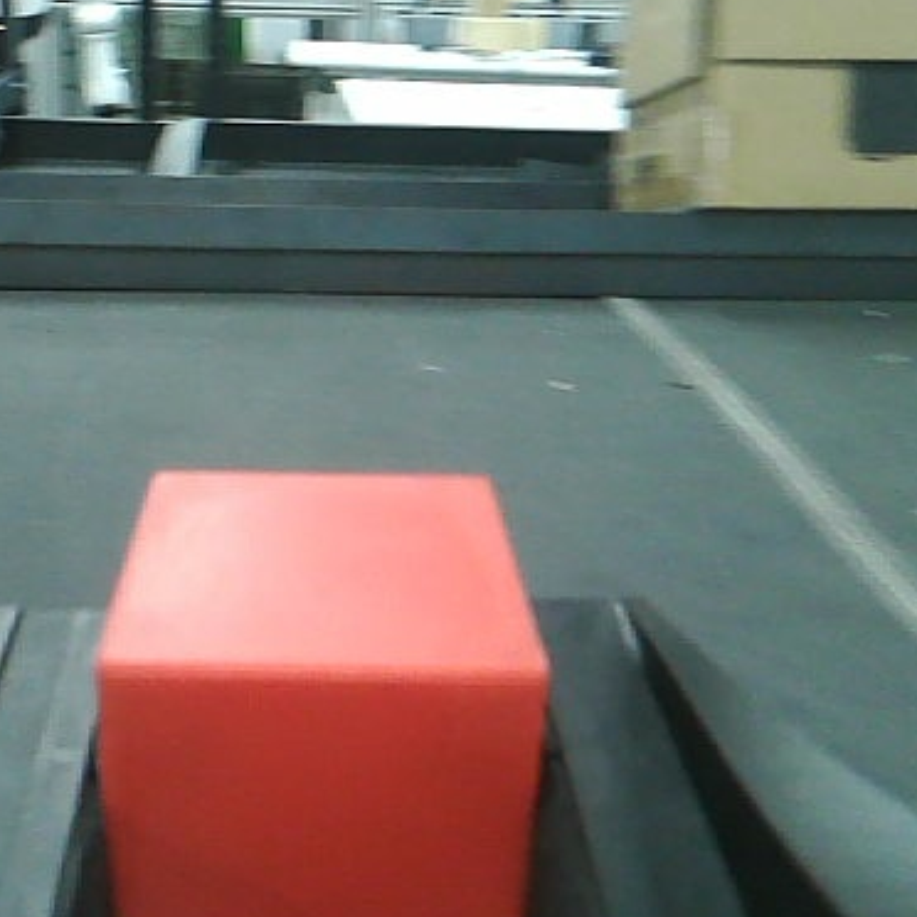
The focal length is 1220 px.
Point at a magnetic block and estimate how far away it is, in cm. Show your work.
Location: (321, 750)
Edges: (99, 728), (548, 728)
Size in pixels = 548 - 99 = 449 px
Actual size ≈ 3.3 cm
Depth = focal length * actual size / size in pixels = 1220 * 3.3 / 449 = 9.0 cm
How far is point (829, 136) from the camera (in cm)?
102.5
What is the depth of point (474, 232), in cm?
105.7
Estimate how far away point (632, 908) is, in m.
0.077
